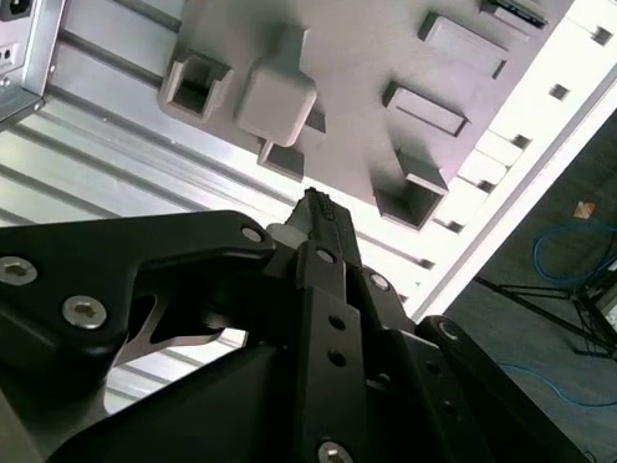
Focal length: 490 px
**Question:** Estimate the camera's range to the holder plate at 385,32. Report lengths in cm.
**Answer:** 32.2 cm

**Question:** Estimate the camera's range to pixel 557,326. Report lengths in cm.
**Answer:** 152.3 cm

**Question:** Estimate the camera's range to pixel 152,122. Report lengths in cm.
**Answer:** 35.6 cm

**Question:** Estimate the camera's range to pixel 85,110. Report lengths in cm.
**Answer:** 35.2 cm

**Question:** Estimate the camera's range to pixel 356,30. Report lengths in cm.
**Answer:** 32.1 cm

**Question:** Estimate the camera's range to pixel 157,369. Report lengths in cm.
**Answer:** 47.7 cm

